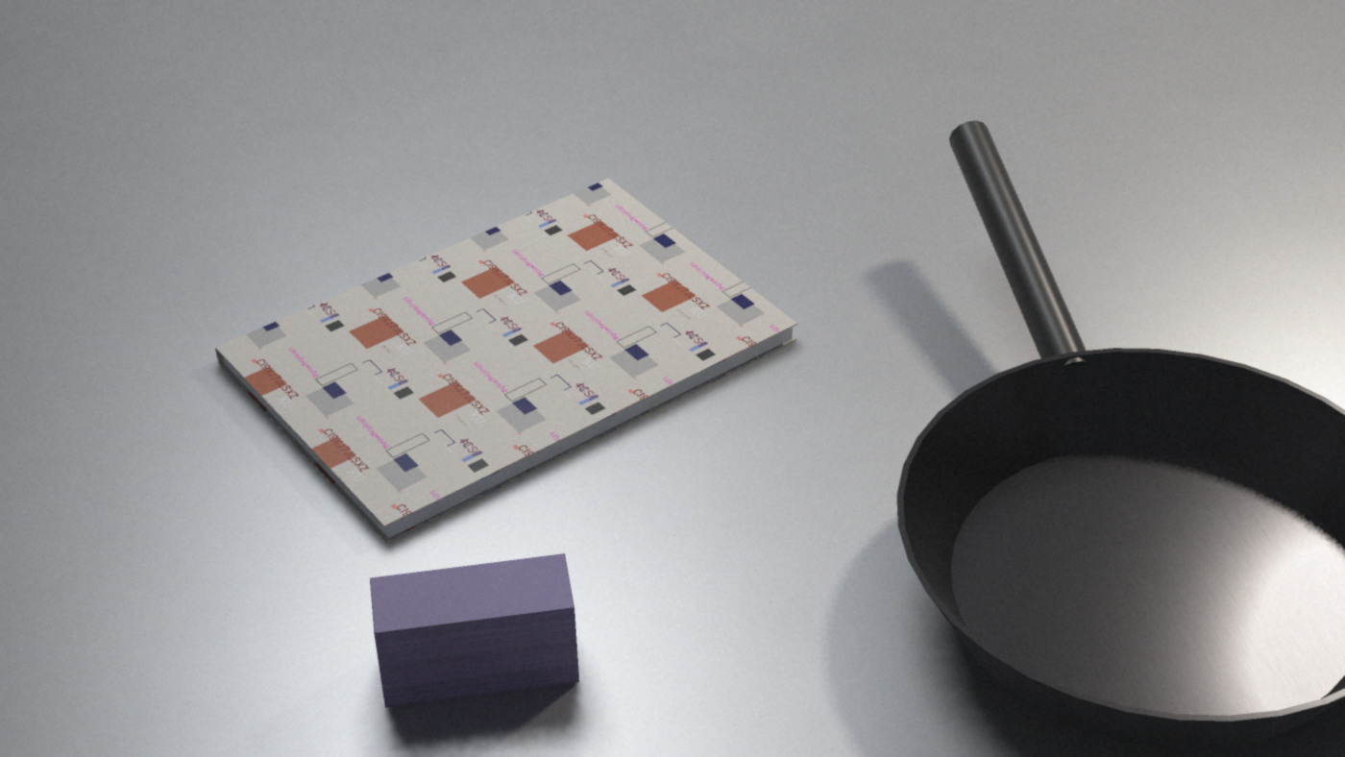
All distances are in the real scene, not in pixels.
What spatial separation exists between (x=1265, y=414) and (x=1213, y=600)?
110 millimetres

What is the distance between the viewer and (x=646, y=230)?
1.20 m

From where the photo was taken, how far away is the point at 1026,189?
124.1cm

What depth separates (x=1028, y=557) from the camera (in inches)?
39.56

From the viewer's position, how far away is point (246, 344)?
1.13 metres

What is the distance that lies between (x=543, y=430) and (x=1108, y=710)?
1.058 ft

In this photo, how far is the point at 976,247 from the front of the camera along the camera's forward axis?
1199 millimetres

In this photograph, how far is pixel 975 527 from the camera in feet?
3.35

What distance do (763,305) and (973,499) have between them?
175mm

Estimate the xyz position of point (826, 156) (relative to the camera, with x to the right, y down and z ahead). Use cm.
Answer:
(9.0, -13.0, 127.1)

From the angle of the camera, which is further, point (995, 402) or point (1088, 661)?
point (995, 402)

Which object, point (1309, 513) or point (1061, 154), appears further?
point (1061, 154)

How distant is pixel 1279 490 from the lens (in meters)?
1.04

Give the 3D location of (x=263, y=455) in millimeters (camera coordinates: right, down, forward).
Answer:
(-203, 38, 1075)

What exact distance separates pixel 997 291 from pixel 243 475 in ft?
1.34

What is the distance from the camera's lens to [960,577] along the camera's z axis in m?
0.99
